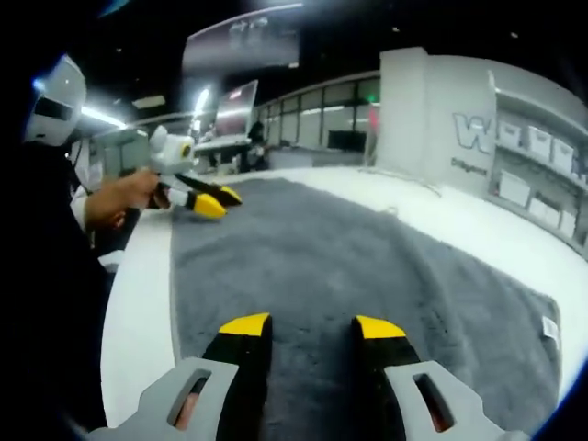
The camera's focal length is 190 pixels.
the spot at (323, 246) z distance from camera = 0.7 feet
the spot at (331, 83) z distance from camera = 11.5 feet
the spot at (222, 235) z distance from camera = 0.8 feet
the spot at (378, 155) z distance from camera = 8.9 feet
the spot at (419, 79) z distance from camera = 5.7 feet
